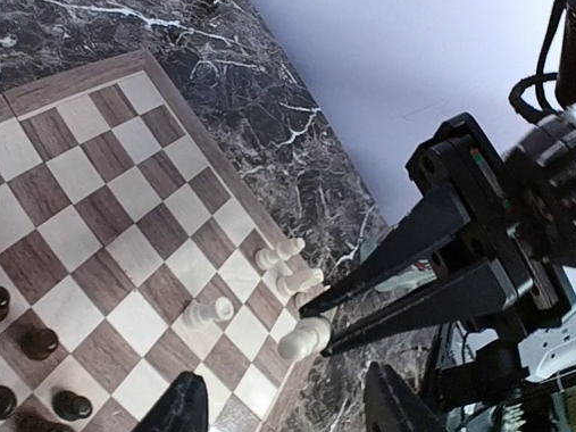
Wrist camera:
lateral correction for the chessboard at <111, 212> ... Left
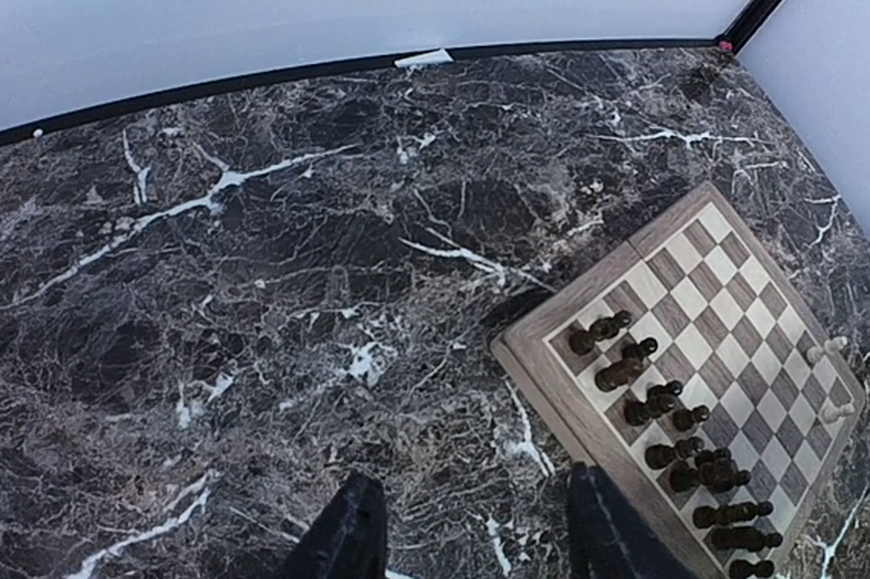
lateral correction for the board at <701, 289> ... Right
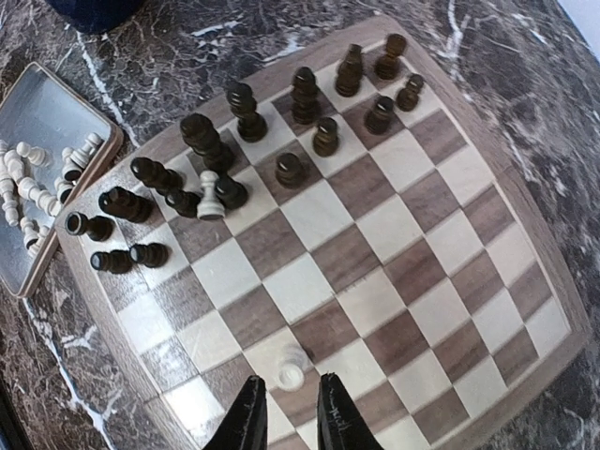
lateral correction for the grey tray at <44, 114> ... Left
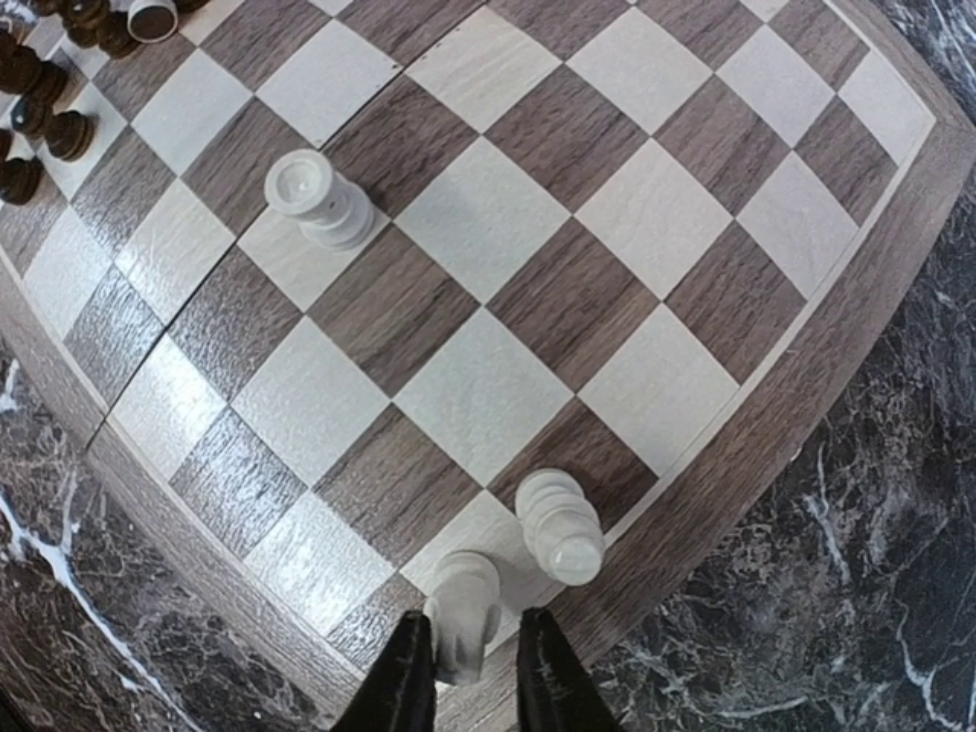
lateral correction for the chessboard at <626, 194> ... Right
